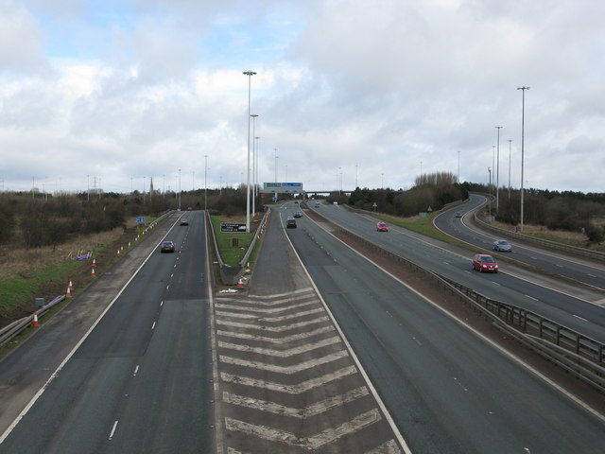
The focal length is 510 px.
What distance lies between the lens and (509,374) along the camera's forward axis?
677 inches

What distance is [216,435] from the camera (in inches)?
505

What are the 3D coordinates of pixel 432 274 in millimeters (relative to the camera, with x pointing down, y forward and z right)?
(3310, 35188, 9013)

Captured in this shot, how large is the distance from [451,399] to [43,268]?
38.8 m

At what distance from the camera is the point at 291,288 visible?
110 feet

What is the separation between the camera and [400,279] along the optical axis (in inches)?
1451

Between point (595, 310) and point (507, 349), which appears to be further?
point (595, 310)

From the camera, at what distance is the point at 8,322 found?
25.3 meters

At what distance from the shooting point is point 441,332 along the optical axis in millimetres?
22719

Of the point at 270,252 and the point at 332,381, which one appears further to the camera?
the point at 270,252

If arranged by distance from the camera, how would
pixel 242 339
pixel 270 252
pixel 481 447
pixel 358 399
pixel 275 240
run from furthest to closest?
pixel 275 240, pixel 270 252, pixel 242 339, pixel 358 399, pixel 481 447

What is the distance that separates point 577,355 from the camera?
16.4 meters

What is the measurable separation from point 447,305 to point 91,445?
20665 mm

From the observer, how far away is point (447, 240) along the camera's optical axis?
206 ft

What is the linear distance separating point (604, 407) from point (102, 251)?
5155 cm

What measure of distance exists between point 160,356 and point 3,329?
7.11 m

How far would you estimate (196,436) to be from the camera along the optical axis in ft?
41.9

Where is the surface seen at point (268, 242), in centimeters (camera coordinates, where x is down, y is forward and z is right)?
(186, 6041, -399)

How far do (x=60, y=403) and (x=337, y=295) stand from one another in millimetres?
18759

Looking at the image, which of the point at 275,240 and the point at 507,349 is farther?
the point at 275,240

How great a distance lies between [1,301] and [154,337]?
1230 cm

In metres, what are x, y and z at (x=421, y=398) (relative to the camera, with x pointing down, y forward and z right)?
(5.11, 15.12, 3.53)

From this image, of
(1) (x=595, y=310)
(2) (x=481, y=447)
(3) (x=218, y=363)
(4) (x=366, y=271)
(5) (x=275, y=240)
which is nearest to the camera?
(2) (x=481, y=447)
